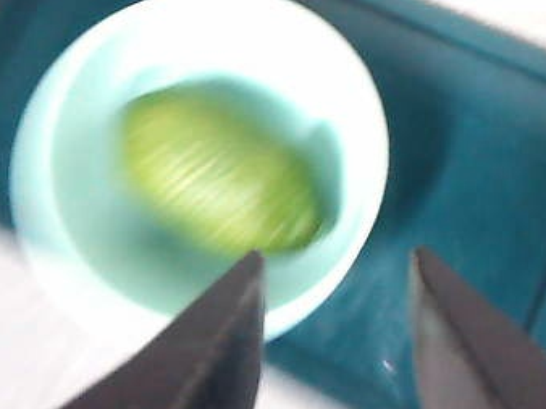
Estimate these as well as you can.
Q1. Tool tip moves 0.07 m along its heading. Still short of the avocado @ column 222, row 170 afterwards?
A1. Yes

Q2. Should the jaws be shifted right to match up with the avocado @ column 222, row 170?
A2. No

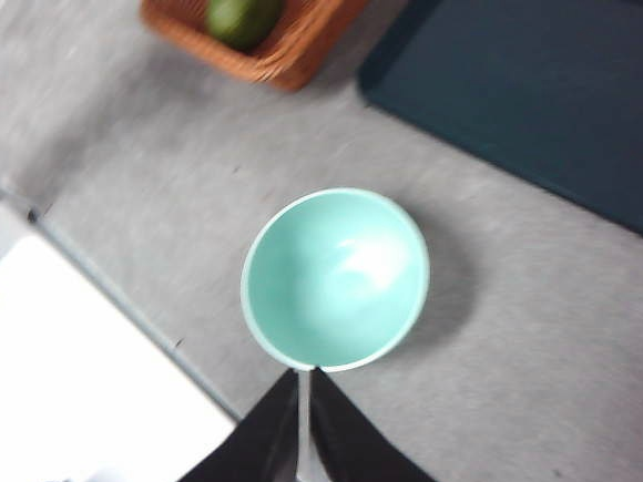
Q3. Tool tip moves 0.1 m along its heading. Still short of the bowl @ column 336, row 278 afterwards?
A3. Yes

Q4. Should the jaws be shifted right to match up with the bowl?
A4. Yes

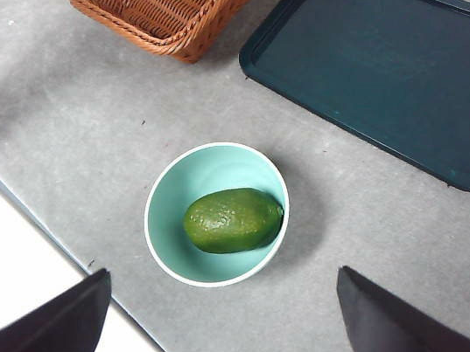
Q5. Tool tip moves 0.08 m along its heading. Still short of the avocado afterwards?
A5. Yes

